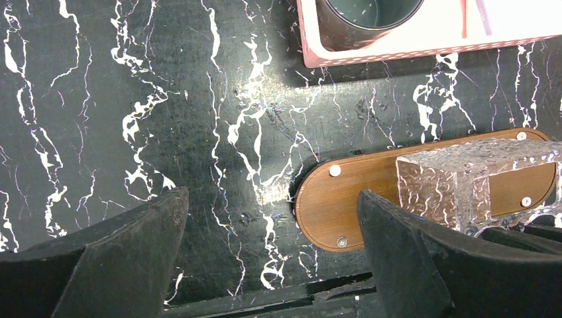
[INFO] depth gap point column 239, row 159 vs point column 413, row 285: 222mm
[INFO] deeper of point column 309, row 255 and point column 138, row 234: point column 309, row 255
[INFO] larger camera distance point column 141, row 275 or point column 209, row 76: point column 209, row 76
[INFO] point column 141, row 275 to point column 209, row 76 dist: 239mm
